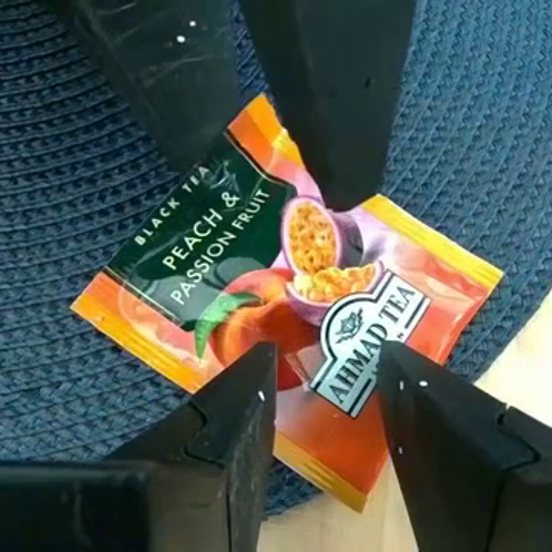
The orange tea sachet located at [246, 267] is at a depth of 12 cm.
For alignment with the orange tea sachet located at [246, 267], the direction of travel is left.
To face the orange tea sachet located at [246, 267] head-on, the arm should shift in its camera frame up.
